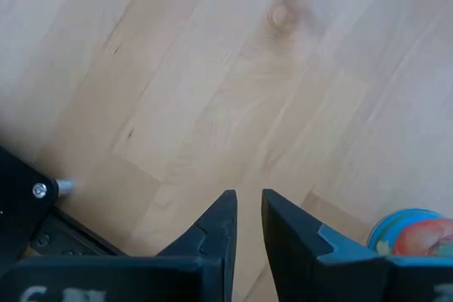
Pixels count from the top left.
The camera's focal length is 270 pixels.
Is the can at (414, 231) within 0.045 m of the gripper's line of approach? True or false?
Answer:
false
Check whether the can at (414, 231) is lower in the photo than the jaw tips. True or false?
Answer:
true
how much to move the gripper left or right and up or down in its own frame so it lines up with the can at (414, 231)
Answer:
right: 0.103 m, down: 0.041 m
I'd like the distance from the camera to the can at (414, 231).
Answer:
approx. 0.156 m
